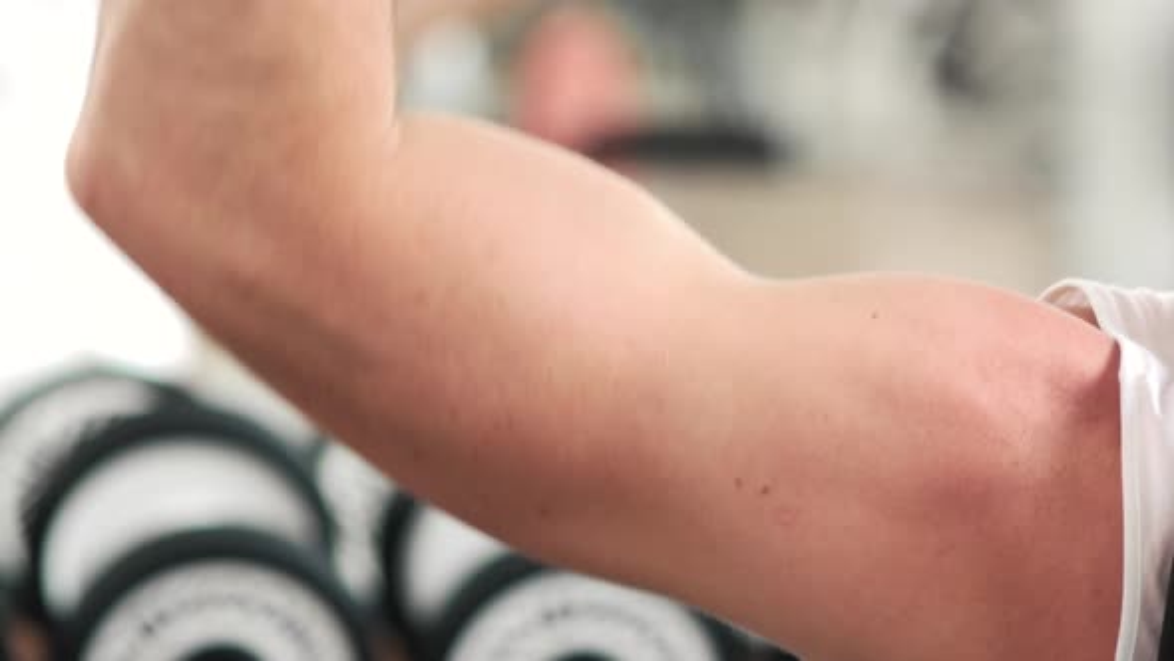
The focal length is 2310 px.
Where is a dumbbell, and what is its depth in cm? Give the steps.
Position in the image: (160, 498)
Opposite edges: (28, 534), (299, 462)
Span in pixels = √((299 − 28)² + (534 − 462)²) = 280 px
True span ≈ 15.0 cm
Distance = focal length × true span ÷ span in pixels = 2310 × 15.0 ÷ 280 = 123.8 cm
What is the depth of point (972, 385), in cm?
96.1
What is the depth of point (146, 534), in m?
1.186
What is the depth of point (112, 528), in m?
1.207
